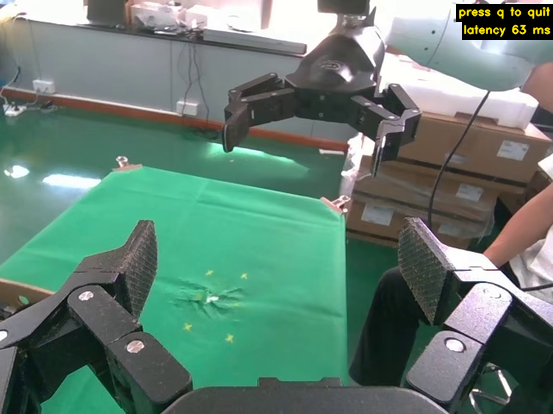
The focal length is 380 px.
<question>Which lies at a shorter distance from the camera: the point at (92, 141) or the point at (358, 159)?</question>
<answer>It's the point at (358, 159).</answer>
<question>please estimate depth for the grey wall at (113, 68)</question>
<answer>It's about 318 centimeters away.</answer>
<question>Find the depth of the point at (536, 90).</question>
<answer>I'd say 234 centimeters.</answer>
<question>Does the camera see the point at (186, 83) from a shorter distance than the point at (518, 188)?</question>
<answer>No</answer>
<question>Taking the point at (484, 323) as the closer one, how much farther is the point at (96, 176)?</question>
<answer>Approximately 238 centimeters.</answer>
